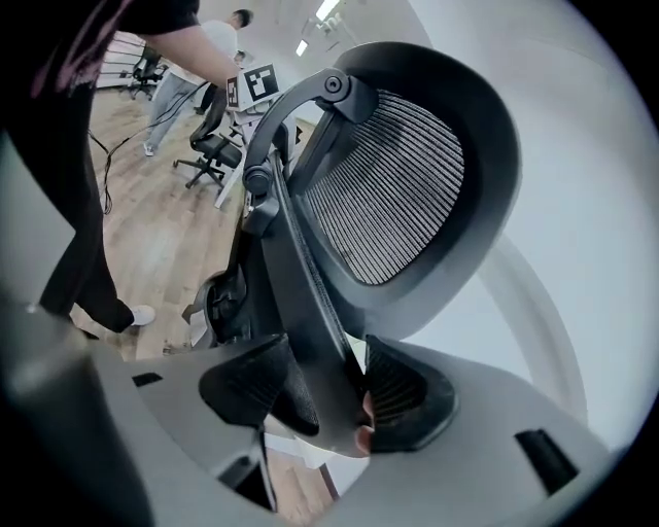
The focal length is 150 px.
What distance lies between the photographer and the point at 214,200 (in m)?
1.42

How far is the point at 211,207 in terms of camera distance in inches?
52.94

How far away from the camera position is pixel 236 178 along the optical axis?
128.2cm

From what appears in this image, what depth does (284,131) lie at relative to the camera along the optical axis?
0.813ft

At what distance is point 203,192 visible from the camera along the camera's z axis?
1324mm
